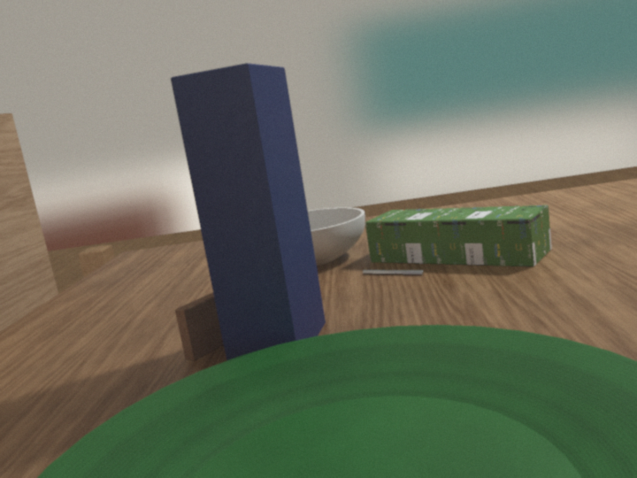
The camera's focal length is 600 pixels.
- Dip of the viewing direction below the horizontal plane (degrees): 12
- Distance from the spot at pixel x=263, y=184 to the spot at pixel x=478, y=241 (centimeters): 22.7
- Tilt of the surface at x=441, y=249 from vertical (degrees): 0
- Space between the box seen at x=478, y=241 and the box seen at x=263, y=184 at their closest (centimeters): 14.2
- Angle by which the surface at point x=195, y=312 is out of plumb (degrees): 1
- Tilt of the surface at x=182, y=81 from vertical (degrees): 0
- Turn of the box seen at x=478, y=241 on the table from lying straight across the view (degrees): 36
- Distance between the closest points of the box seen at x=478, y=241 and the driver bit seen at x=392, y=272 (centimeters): 2.8
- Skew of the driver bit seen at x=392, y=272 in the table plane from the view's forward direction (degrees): 57
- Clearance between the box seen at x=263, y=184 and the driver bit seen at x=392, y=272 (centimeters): 10.8
